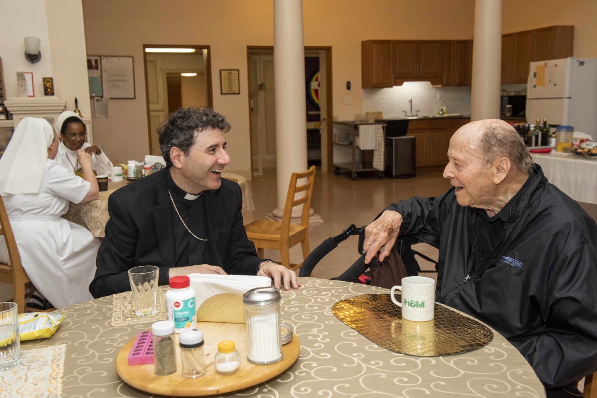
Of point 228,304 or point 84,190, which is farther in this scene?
point 84,190

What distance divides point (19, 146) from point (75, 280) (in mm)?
877

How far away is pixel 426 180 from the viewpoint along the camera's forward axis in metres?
9.18

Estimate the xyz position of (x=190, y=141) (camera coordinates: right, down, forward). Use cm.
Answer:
(-42, -22, 205)

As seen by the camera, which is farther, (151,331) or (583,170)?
(583,170)

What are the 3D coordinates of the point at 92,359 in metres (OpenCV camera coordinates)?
(-0.48, 0.37, 1.23)

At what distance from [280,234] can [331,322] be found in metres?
2.48

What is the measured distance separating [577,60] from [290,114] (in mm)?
4707

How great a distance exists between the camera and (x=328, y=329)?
1365 mm

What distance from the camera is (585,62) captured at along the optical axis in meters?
7.89

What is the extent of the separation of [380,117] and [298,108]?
3.99 metres

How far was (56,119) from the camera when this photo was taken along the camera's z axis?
5.53 meters

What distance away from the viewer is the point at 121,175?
4.21m

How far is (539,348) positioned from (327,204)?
5.91m

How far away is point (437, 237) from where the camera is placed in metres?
2.14

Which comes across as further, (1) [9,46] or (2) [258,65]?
(2) [258,65]

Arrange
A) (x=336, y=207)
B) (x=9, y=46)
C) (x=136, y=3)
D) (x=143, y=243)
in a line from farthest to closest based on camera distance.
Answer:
(x=136, y=3)
(x=336, y=207)
(x=9, y=46)
(x=143, y=243)

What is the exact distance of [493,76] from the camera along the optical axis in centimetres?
737

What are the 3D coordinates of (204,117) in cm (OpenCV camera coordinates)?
(-37, -32, 207)

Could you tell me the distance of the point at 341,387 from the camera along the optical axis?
107 centimetres

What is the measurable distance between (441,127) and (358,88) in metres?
1.76

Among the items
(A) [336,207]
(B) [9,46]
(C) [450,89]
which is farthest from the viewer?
(C) [450,89]

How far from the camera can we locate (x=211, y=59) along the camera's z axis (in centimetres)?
930
